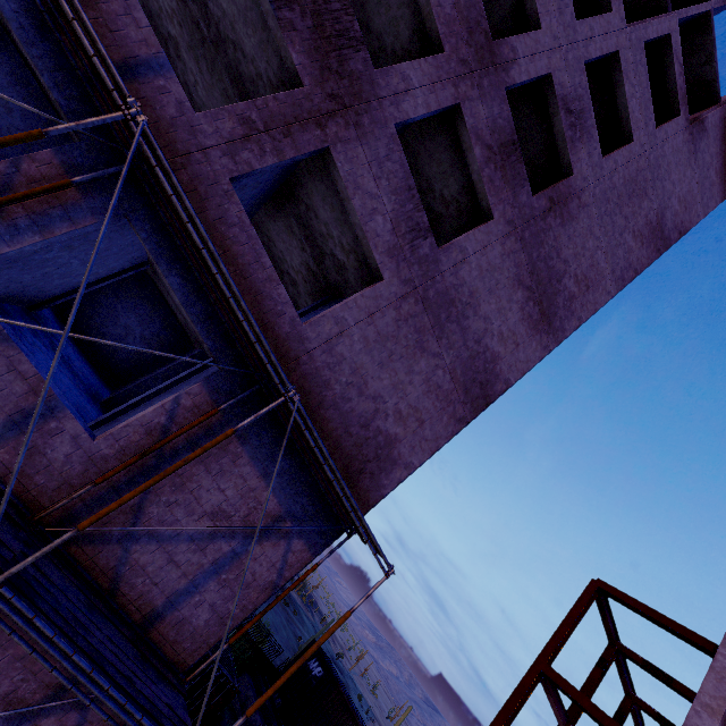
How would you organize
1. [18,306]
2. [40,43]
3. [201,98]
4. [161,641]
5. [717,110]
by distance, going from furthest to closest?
1. [717,110]
2. [201,98]
3. [18,306]
4. [161,641]
5. [40,43]

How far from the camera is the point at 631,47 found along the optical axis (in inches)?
490

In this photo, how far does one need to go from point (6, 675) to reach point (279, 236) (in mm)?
11967

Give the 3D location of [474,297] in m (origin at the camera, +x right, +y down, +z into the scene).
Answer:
(2.98, -1.74, 9.70)

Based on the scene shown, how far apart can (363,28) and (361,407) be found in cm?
1095

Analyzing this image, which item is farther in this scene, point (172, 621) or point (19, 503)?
point (172, 621)

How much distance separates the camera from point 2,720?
18.0 feet

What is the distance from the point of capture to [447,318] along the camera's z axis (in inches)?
365

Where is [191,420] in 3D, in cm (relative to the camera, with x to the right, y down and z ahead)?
(-306, 102, 646)

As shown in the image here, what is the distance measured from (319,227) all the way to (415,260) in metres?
3.29

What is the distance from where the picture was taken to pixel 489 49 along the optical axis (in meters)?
9.27

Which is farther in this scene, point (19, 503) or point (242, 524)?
point (242, 524)

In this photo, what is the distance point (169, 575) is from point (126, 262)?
371 inches

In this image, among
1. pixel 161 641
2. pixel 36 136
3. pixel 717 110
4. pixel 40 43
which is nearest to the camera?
pixel 36 136

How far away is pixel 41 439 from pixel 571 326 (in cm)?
1361

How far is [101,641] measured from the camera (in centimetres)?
513

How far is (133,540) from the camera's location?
6.16 m

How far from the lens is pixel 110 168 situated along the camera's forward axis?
541 centimetres

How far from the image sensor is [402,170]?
8250mm

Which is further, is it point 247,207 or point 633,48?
point 633,48

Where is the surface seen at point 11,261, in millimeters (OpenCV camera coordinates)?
(-6544, -1892, 6766)

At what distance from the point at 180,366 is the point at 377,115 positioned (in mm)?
10494

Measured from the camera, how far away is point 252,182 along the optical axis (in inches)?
354
